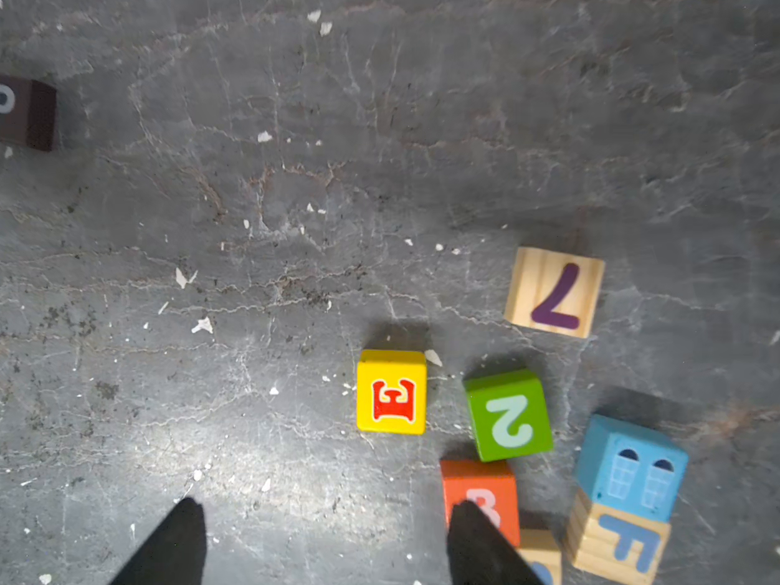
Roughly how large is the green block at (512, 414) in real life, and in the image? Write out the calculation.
Physical size ≈ 3.0 cm
Endpoints: (472, 422), (546, 408)
Size in pixels = √((546 - 472)² + (422 - 408)²) = 75 px
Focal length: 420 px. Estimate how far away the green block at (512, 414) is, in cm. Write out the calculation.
Depth = focal length · physical size / size in pixels = 420 · 3.0 / 75 = 16.8 cm
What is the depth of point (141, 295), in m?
0.212
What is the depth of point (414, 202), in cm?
18.7
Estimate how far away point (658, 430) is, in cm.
17.8
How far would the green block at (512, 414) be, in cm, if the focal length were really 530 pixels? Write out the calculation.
Depth = focal length · physical size / size in pixels = 530 · 3.0 / 75 = 21.2 cm
